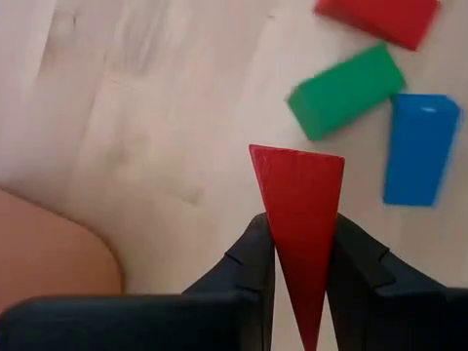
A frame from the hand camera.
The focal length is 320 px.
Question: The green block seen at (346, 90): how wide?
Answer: roughly 31 mm

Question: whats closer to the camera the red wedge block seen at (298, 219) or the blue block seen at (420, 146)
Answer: the red wedge block

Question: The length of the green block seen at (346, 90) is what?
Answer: roughly 62 mm

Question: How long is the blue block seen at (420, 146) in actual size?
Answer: roughly 62 mm

